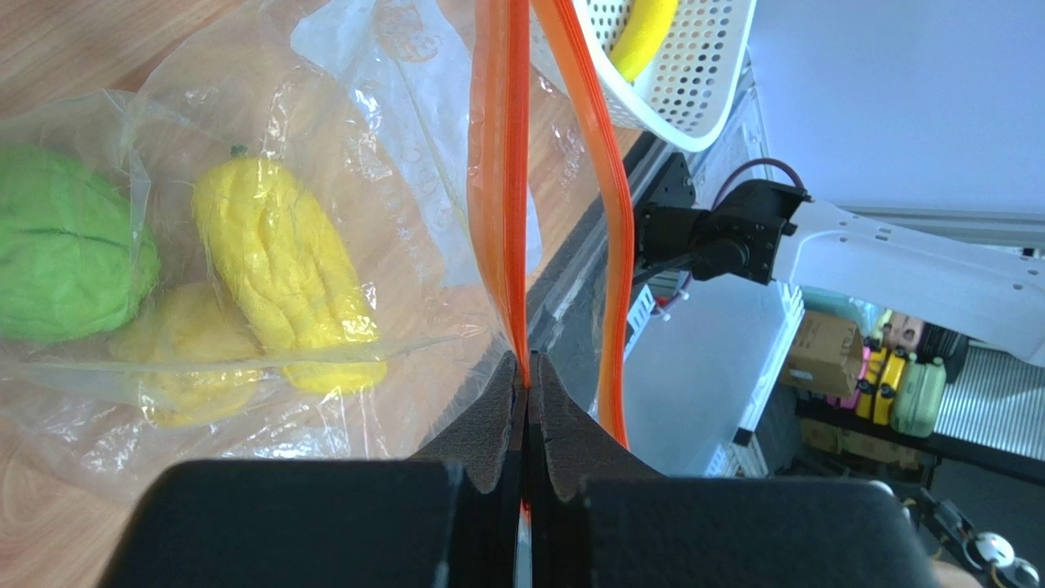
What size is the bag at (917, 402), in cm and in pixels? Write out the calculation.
Actual span ≈ 48.0 cm
Opposite edges: (909, 434), (929, 363)
Apparent span = sqrt((929 - 909)^2 + (434 - 363)^2) = 74 px
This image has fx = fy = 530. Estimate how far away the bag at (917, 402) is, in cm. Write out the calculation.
Distance from the camera = focal length * actual span / apparent span = 530 * 48.0 / 74 = 343.8 cm
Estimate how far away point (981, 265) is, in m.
0.365
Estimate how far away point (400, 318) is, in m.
0.358
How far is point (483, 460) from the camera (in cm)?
7.5
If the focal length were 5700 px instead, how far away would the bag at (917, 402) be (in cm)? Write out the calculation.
Distance from the camera = focal length * actual span / apparent span = 5700 * 48.0 / 74 = 3697.3 cm
